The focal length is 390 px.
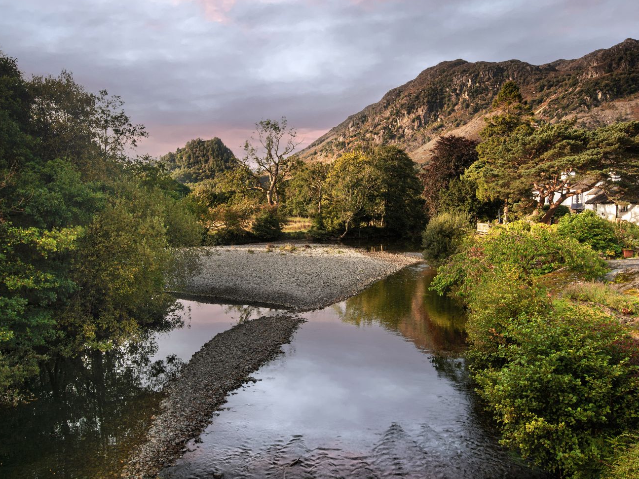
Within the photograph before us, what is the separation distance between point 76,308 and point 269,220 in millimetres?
43623

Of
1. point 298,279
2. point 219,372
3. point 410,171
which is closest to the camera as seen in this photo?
point 219,372

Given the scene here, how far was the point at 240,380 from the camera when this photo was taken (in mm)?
15222

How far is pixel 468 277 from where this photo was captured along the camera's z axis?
20093 mm

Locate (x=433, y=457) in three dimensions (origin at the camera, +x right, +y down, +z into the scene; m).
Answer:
(3.03, 5.78, 10.34)

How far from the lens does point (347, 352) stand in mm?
18388

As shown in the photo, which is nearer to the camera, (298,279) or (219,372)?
(219,372)

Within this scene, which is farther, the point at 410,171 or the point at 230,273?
the point at 410,171

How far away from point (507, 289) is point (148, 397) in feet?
43.0

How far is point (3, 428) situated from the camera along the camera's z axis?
1185cm

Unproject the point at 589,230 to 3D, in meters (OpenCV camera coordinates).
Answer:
(16.25, -0.54, 23.44)

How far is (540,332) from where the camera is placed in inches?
383

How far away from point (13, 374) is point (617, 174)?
4502 centimetres

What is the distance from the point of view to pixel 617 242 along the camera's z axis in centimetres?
2395

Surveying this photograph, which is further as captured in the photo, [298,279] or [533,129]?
[533,129]

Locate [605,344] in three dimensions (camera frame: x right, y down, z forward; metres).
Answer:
(6.52, 2.39, 8.89)

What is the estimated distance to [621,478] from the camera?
7035 mm

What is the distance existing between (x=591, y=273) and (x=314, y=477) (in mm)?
15560

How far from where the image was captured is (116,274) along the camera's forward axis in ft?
55.7

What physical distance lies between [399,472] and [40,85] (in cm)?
2187

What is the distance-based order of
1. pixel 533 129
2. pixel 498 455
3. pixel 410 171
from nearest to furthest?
1. pixel 498 455
2. pixel 533 129
3. pixel 410 171

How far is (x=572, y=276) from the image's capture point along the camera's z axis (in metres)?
18.3

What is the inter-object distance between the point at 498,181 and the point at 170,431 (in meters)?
41.0
